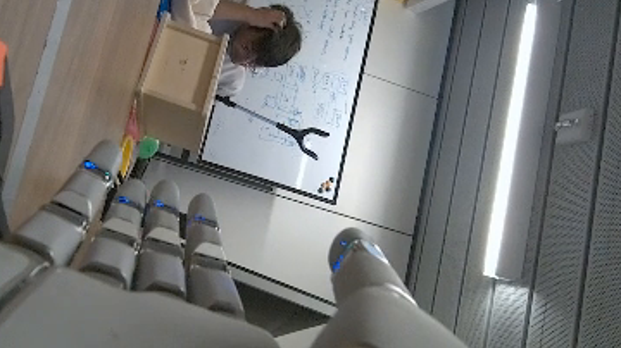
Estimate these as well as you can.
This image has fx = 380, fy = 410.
the point at 338,88 observed depth (meters) = 2.1
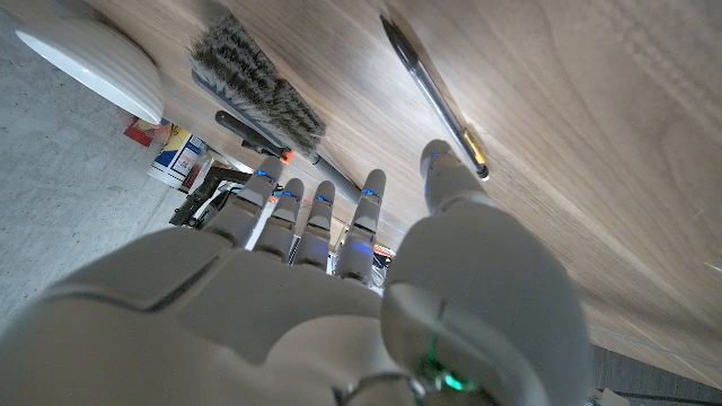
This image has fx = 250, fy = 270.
the point at 170,213 observed depth (meters) = 1.7
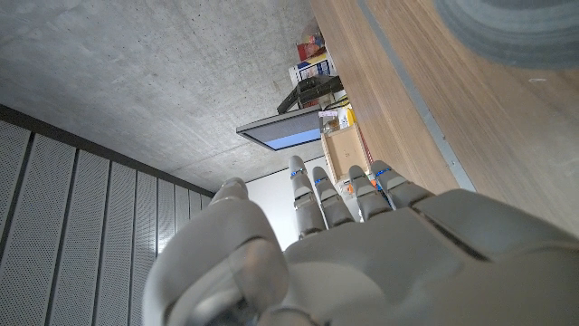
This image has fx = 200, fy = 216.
the point at 137,179 observed depth (meters) = 1.6
